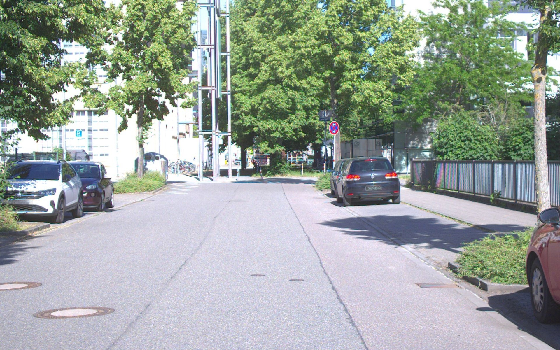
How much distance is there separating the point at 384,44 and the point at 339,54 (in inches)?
115

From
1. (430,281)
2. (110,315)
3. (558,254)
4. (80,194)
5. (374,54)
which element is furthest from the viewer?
(374,54)

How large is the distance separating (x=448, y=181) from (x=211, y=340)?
96.0 ft

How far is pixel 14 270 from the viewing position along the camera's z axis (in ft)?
45.8

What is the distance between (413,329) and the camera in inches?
342

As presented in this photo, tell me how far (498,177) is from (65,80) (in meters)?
12.6

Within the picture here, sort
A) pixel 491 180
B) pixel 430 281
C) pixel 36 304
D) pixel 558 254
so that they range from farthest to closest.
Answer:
1. pixel 491 180
2. pixel 430 281
3. pixel 36 304
4. pixel 558 254

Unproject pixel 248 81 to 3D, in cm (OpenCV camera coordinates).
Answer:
(-199, -606, 6766)

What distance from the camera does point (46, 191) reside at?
23386 millimetres

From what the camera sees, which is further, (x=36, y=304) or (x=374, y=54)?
(x=374, y=54)

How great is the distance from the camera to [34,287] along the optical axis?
39.4 feet

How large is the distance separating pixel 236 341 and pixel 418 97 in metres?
57.3

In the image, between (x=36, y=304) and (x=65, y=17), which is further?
(x=65, y=17)

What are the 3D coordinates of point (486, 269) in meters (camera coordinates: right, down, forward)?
(2.45, 1.15, 11.74)

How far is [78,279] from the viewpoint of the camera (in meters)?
12.5

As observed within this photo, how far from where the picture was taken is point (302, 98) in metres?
65.8

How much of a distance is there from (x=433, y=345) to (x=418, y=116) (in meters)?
59.7

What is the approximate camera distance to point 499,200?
2757cm

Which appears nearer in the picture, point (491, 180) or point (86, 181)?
point (86, 181)

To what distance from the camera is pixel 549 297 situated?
8.80 m

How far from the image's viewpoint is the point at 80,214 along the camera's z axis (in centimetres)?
2674

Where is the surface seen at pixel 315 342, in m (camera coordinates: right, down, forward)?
(0.30, 1.37, 8.09)

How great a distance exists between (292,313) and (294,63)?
116 ft
